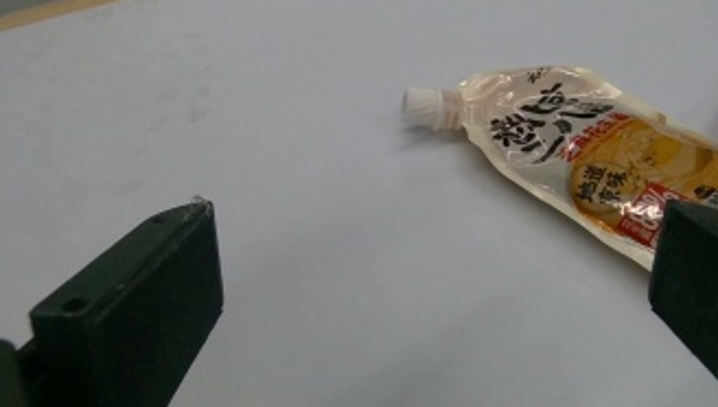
A string stretched from the surface at 351,92 to the surface at 95,73 would measure 16.8 cm.
Of the surface at 95,73 and the surface at 241,252, the one in front from the camera's view is the surface at 241,252.
The distance from the surface at 362,217 to the surface at 20,298 is 13.9 cm.
